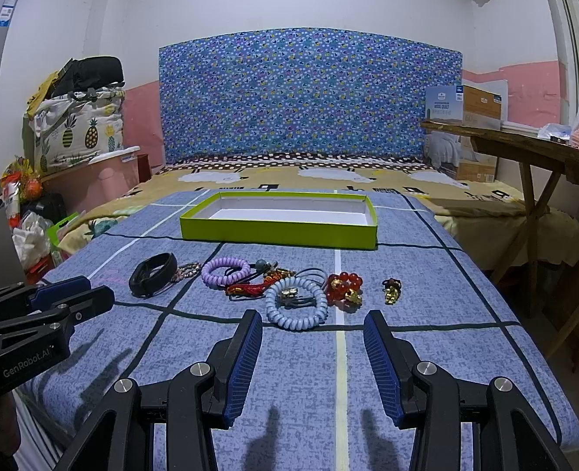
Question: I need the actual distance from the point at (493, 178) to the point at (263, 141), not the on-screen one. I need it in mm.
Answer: About 1371 millimetres, straight-line.

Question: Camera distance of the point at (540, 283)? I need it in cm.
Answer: The depth is 71.4 centimetres.

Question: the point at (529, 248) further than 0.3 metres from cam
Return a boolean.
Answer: True

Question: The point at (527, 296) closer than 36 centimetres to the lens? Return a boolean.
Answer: False

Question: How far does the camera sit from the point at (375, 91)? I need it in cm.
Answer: The camera is 140.1 centimetres from the point at (375, 91).

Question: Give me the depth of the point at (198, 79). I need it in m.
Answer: Maybe 1.411 metres.

